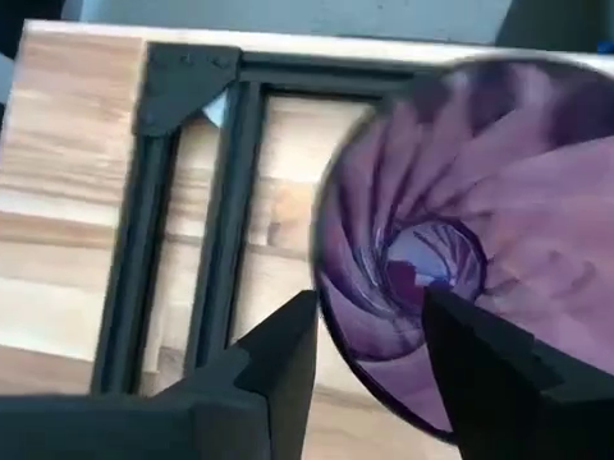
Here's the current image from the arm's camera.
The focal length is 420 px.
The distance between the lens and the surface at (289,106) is 26.6 cm.
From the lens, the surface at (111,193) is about 26.9 cm away.
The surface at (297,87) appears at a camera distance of 25.3 cm.
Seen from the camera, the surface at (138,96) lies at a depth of 25.6 cm.
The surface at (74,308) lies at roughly 26.7 cm from the camera.
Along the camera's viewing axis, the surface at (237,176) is 25.4 cm out.
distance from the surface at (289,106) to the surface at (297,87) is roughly 1.6 cm
